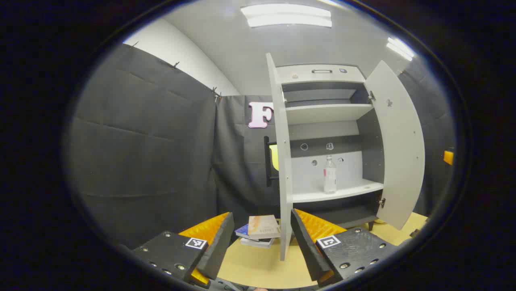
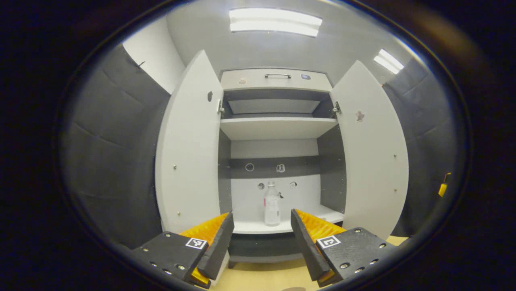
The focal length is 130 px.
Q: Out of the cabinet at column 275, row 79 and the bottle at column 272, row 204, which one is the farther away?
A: The cabinet.
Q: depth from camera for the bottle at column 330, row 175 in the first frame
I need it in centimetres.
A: Roughly 51.9cm.
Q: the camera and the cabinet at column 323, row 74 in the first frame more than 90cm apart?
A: No.
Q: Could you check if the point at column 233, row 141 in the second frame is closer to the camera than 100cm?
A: Yes.
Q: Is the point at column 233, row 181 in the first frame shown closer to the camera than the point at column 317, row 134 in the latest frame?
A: No.
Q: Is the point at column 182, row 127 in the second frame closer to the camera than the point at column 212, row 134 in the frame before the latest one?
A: Yes.
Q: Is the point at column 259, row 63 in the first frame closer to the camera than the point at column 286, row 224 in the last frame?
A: No.
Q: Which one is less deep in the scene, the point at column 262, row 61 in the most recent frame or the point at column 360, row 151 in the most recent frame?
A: The point at column 360, row 151 in the most recent frame.
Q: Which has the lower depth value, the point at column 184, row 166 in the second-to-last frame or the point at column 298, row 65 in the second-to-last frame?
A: The point at column 298, row 65 in the second-to-last frame.
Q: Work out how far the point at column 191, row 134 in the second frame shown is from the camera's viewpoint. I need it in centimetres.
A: Roughly 26.6cm.
